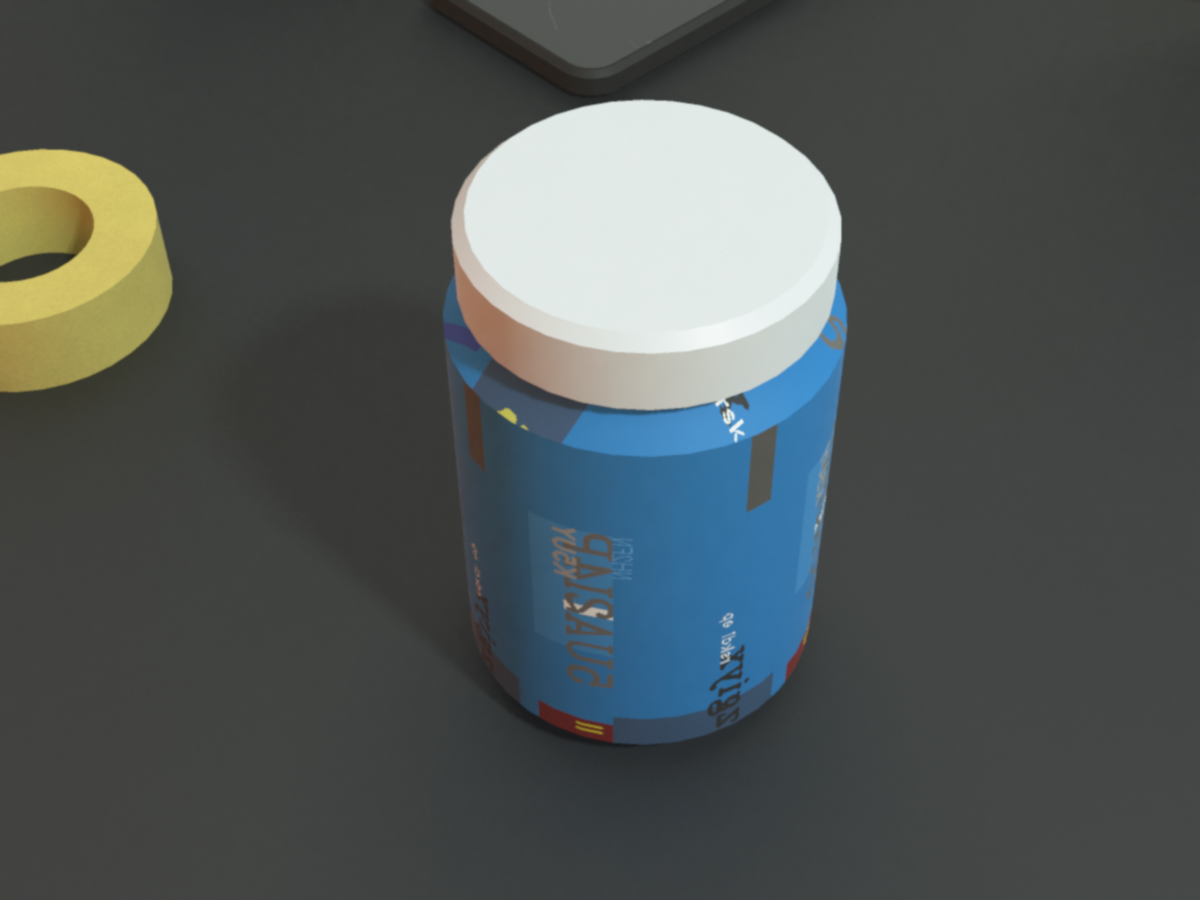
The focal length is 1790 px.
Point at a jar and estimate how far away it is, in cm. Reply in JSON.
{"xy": [643, 413], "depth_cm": 25.7}
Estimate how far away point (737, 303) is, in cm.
24.9
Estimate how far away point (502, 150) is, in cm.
27.3
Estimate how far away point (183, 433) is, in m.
0.370
